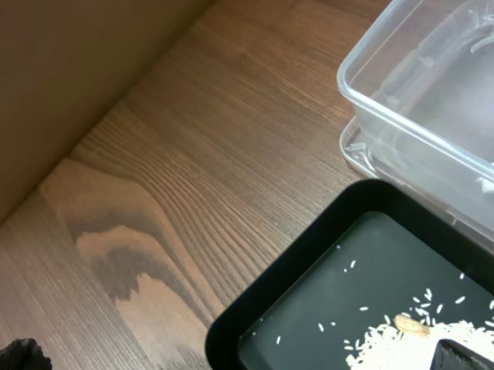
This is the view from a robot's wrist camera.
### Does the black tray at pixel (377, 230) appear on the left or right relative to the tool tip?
Right

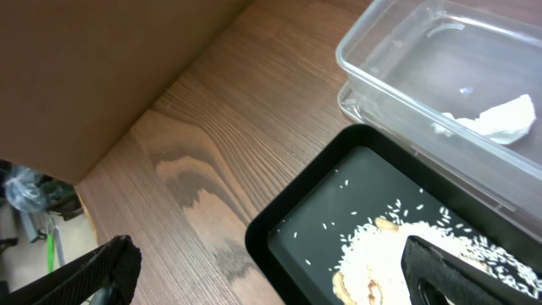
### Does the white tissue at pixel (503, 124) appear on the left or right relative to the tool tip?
Right

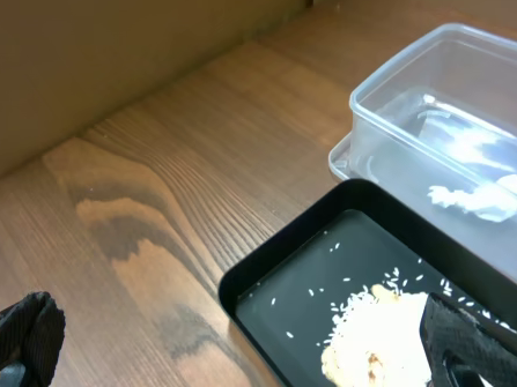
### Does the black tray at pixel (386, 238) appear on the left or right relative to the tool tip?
Right

